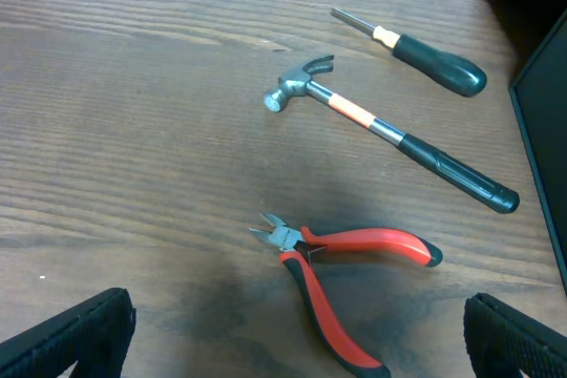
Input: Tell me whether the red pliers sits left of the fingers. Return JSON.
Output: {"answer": false}
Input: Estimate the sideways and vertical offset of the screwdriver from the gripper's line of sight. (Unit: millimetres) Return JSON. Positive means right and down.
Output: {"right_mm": 115, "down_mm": -39}
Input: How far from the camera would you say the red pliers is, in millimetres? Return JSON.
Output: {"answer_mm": 193}
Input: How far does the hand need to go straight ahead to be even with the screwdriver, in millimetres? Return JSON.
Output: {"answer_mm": 200}
